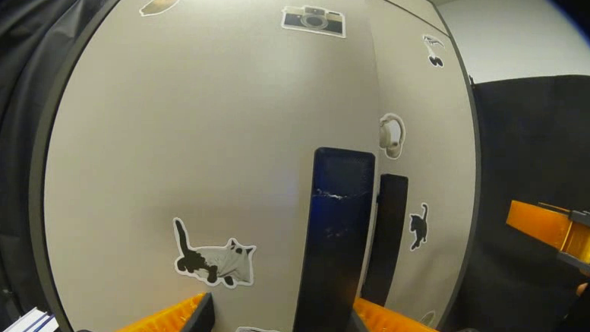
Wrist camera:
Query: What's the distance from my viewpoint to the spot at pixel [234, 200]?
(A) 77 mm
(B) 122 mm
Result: B
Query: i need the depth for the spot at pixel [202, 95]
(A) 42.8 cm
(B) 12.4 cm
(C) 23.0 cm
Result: B
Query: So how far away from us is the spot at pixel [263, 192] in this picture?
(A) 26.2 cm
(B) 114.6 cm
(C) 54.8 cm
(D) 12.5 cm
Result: D
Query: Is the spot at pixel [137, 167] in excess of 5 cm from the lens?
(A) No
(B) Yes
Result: B
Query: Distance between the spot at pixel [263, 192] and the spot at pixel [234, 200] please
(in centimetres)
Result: 1.6 cm
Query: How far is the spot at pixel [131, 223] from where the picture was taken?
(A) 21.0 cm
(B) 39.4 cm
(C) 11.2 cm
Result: C
